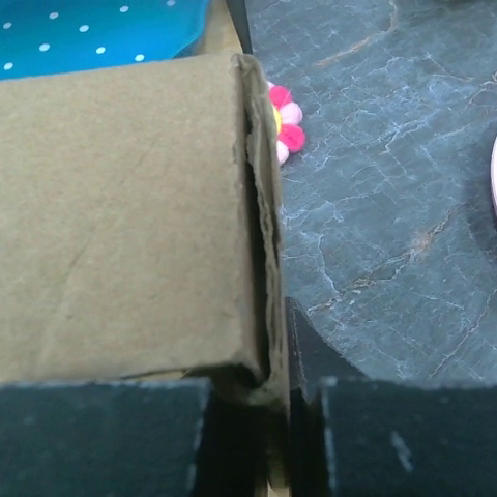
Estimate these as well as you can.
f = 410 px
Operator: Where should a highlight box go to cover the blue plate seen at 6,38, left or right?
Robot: Left.
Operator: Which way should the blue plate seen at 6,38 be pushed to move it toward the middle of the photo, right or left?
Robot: Right.
